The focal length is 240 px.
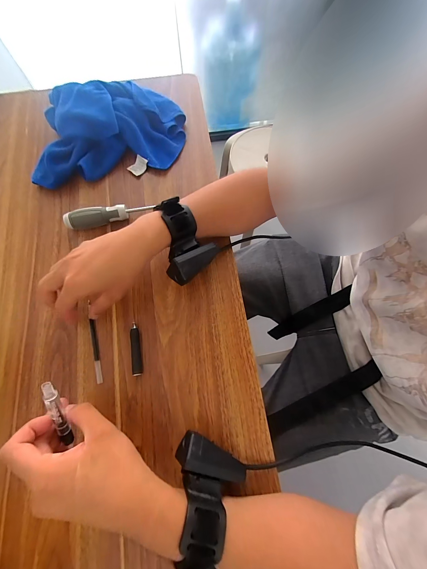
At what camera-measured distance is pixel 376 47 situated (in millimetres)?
1106

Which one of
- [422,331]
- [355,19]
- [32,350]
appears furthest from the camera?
[355,19]

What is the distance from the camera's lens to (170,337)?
1.049 ft

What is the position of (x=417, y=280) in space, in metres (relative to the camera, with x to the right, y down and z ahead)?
(0.226, -0.005, 0.271)

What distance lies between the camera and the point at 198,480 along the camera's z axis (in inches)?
9.02

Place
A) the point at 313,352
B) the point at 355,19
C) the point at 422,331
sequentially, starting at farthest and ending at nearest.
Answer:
the point at 355,19, the point at 313,352, the point at 422,331

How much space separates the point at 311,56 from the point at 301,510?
154.0 centimetres

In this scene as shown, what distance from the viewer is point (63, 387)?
0.998 feet

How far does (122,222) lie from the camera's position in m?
0.368

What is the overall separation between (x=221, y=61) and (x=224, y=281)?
114.8cm

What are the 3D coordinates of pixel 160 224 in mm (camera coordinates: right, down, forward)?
(-60, -68, 276)

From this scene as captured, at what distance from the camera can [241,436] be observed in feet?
0.941

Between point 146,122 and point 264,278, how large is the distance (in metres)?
0.355

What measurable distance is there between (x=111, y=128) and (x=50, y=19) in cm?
95.0

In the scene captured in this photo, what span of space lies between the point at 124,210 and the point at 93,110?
167mm

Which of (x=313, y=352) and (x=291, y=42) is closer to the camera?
(x=313, y=352)

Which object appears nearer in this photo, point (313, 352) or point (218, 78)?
point (313, 352)

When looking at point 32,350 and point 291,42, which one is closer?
point 32,350

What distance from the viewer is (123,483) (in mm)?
197

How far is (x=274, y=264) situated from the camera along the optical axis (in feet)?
1.728

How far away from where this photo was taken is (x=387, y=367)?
1.028ft

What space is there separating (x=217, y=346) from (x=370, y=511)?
0.220 metres

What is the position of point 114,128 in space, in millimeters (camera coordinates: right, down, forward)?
(-154, -243, 380)
